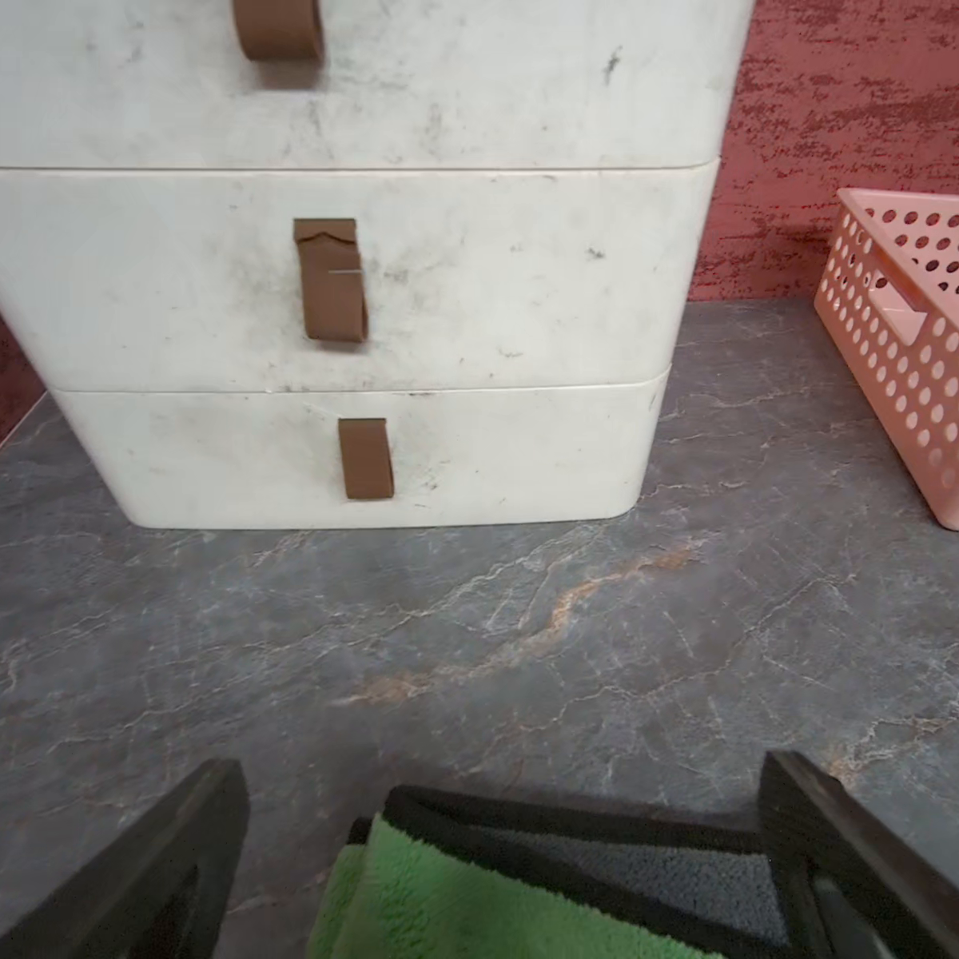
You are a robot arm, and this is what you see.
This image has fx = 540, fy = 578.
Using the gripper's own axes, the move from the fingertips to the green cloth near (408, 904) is 2 cm to the left, 6 cm down and 1 cm forward.
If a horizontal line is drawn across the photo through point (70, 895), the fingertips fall above it.
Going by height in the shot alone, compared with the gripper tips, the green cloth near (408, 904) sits lower.
